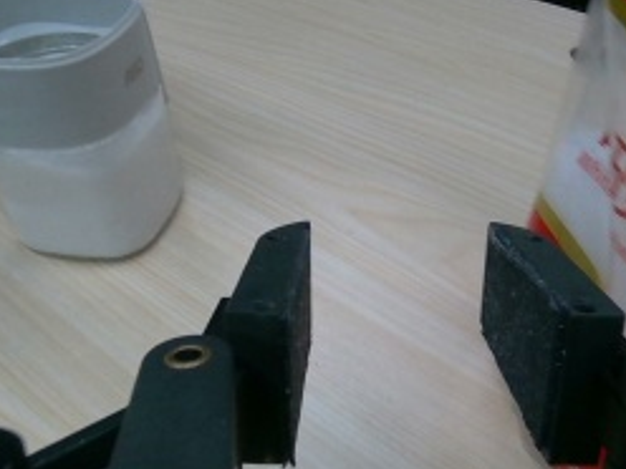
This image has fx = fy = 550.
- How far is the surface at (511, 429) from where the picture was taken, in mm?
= 204
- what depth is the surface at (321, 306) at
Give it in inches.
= 9.8
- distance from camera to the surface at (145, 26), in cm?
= 23.9
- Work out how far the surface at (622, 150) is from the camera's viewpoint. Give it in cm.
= 14.4
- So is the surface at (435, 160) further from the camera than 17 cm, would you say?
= Yes.
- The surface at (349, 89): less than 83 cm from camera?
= Yes.
